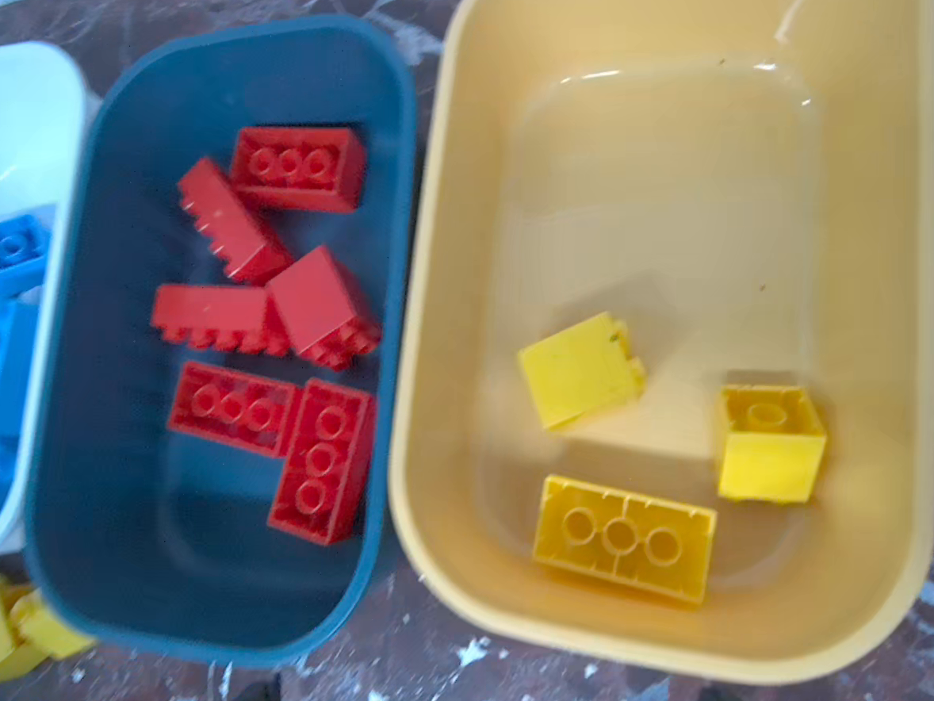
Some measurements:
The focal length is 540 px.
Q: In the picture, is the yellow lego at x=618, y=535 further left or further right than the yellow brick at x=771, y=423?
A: left
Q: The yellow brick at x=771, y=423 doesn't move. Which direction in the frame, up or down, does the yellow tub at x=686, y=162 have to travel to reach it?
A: down
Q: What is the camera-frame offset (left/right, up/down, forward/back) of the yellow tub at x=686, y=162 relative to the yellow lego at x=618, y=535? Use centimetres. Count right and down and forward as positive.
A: [3.9, -15.0, 3.1]
